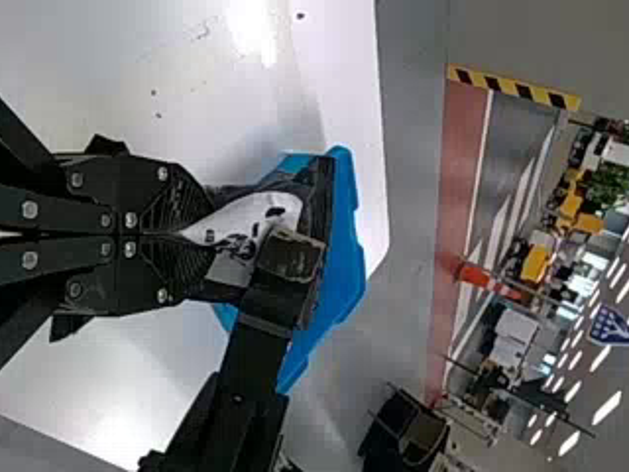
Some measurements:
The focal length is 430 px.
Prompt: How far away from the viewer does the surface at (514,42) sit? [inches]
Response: 84.9in

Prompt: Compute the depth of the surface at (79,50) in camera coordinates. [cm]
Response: 31.8cm

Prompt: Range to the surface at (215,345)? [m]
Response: 0.578m

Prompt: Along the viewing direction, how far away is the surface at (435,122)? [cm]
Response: 275.6cm

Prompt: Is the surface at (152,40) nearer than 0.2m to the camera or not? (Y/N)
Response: N

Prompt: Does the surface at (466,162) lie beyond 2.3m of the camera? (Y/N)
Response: Y

